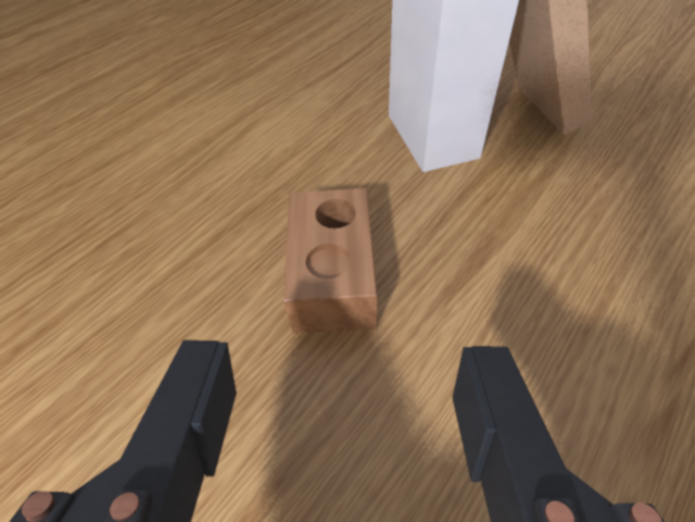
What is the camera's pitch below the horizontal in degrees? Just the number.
53
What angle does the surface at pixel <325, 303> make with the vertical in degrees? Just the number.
1
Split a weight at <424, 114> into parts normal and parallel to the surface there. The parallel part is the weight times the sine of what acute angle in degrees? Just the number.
89
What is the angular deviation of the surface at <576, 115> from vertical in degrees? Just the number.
0
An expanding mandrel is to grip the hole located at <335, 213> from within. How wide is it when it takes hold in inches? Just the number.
0.8
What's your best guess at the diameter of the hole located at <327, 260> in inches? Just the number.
0.8
